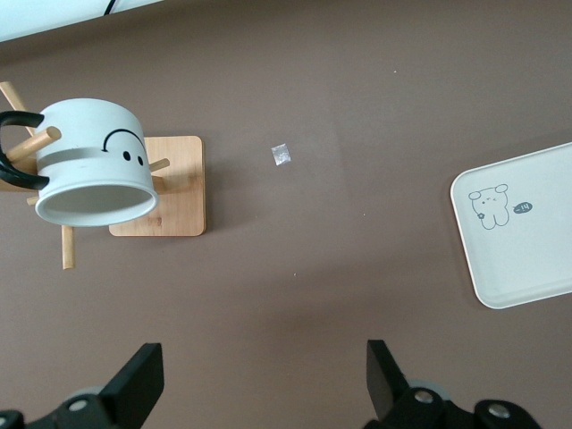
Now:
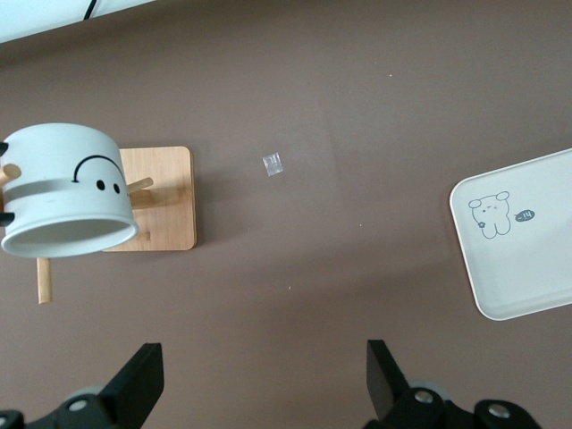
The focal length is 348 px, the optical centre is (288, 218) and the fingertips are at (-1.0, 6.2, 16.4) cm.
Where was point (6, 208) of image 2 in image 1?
[41, 173]
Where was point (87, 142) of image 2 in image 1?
[115, 117]
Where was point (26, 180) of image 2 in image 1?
[60, 148]
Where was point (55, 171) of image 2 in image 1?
[87, 140]
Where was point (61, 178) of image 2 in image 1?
[92, 147]
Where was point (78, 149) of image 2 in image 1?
[107, 122]
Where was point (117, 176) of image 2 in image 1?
[141, 150]
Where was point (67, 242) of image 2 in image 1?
[92, 212]
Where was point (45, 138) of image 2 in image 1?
[78, 110]
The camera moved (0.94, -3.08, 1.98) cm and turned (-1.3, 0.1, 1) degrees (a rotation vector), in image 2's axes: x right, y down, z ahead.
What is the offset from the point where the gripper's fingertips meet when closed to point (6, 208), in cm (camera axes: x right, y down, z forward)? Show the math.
Match in image 1: (41, 173)
Lens distortion: small
Corrected for the turn = (41, 173) rotated by (1.3, -0.1, -1) degrees = (39, 169)
Shift in y = 169 - 208 = -39 px
Pixels from centre = 169 - 218 = -49 px
Depth = (focal length · move down - pixels from centre · move ahead) / shift = (348 · (-3.08) - (-49) · 1.98) / (-39) = (-1071.84 - (-97.02)) / (-39) = -974.82 / (-39) = 25.0 cm
Right of the camera ≈ -20.6 cm
Down from the camera ≈ -0.7 cm
Offset = (right, down, depth) - fingertips = (-20.6, -0.7, 25.0) - (-1.0, 6.2, 16.4) = (-19.6, -6.9, 8.6) cm
Is that point where the fingertips would close? no
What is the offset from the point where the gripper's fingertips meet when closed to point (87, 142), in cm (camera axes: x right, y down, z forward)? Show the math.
Match in image 1: (115, 117)
Lens distortion: small
Corrected for the turn = (115, 117) rotated by (1.3, -0.1, -1) degrees = (111, 111)
Shift in y = 111 - 142 = -31 px
Pixels from centre = 111 - 218 = -107 px
Depth = (focal length · move down - pixels from centre · move ahead) / shift = (348 · (-3.08) - (-107) · 1.98) / (-31) = (-1071.84 - (-211.86)) / (-31) = -859.98 / (-31) = 27.7 cm
Right of the camera ≈ -16.3 cm
Down from the camera ≈ -6.1 cm
Offset = (right, down, depth) - fingertips = (-16.3, -6.1, 27.7) - (-1.0, 6.2, 16.4) = (-15.3, -12.3, 11.3) cm
Is that point where the fingertips would close? no
